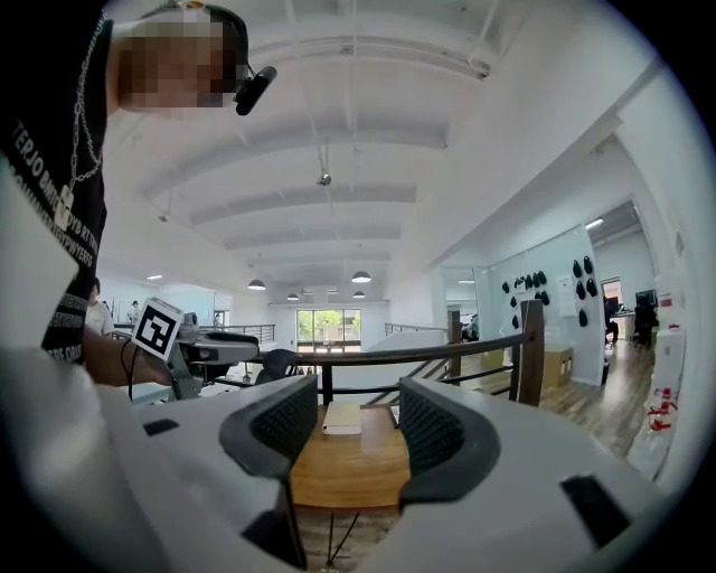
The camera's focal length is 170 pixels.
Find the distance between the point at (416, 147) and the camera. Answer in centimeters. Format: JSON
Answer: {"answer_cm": 189}
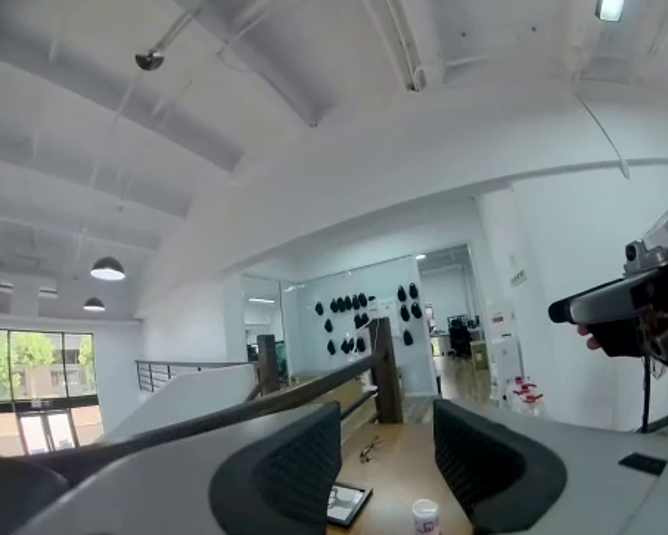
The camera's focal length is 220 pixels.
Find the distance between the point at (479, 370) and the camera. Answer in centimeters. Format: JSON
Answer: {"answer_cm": 348}
